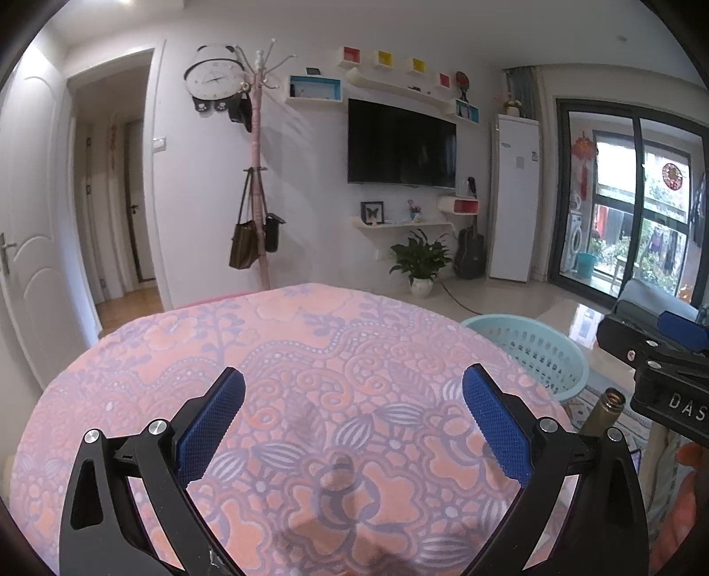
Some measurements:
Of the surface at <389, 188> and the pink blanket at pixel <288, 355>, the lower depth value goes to the pink blanket at pixel <288, 355>.
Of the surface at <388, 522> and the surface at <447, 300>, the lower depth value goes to the surface at <388, 522>.
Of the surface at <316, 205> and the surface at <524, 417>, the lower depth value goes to the surface at <524, 417>.
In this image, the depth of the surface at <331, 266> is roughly 2.01 m.
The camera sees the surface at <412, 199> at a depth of 2.13 m.
